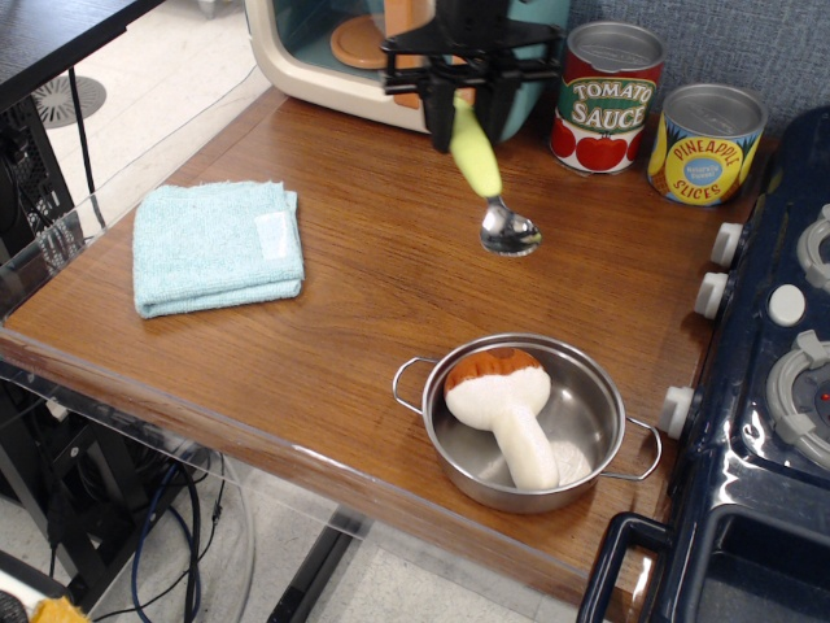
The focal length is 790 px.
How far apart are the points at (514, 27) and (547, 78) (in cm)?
3.6
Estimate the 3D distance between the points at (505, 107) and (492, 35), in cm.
4.6
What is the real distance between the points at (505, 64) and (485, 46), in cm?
2.2
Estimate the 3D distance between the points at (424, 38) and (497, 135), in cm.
7.5
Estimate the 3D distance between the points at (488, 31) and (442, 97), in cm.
4.3
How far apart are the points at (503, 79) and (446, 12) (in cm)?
4.8
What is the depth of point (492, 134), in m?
0.470
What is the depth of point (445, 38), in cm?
43.1
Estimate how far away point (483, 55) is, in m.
0.427
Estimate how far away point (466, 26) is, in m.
0.414
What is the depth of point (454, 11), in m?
0.415
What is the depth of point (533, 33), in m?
0.441
